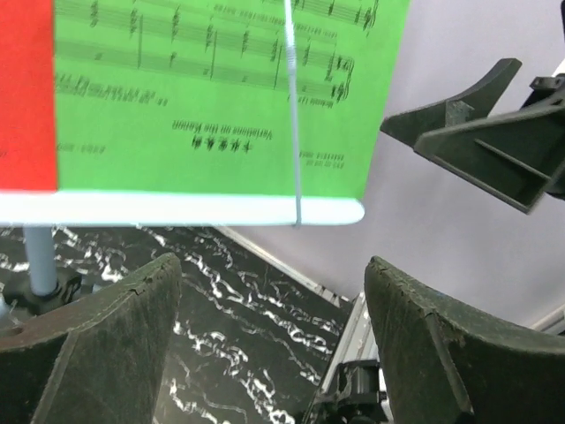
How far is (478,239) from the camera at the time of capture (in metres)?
0.668

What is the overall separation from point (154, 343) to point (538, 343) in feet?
0.326

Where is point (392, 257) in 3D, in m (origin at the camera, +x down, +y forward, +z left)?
(0.091, 0.763, -0.219)

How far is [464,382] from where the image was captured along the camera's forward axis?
7.0 cm

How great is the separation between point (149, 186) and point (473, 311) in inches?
6.70

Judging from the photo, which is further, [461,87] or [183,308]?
[183,308]

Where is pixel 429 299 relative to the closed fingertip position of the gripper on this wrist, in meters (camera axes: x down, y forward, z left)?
(0.003, -0.054, -0.041)

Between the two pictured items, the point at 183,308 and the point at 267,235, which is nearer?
the point at 183,308

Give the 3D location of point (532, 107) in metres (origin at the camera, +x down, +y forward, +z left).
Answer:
(-0.064, 0.234, -0.154)

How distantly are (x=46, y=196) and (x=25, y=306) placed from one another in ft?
0.627

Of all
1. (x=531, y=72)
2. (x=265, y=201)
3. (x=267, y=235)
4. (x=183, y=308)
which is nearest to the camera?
(x=265, y=201)

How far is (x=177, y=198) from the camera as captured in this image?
0.213 m

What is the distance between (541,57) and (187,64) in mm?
512

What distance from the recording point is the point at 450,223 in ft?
2.210

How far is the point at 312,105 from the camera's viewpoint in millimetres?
230

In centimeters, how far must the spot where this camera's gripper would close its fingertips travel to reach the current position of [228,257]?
66.3

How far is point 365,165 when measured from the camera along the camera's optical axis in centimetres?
26.1

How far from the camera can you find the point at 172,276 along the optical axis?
0.137m

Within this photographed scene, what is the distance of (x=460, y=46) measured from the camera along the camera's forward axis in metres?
0.532

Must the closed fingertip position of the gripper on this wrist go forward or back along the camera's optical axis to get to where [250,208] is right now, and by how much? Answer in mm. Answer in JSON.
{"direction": "forward", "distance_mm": 70}

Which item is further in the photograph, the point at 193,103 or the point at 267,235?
the point at 267,235

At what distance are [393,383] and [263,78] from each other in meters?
0.165

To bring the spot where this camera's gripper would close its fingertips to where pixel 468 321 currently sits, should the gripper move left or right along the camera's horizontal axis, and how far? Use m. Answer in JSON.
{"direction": "right", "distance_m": 0.044}

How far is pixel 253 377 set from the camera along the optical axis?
2.082 ft

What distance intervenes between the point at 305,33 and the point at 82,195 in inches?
5.80

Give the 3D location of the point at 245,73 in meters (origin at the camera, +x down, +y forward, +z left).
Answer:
(-0.075, 0.207, 0.020)

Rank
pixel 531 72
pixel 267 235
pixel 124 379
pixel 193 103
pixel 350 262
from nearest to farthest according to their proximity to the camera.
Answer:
pixel 124 379, pixel 193 103, pixel 531 72, pixel 350 262, pixel 267 235
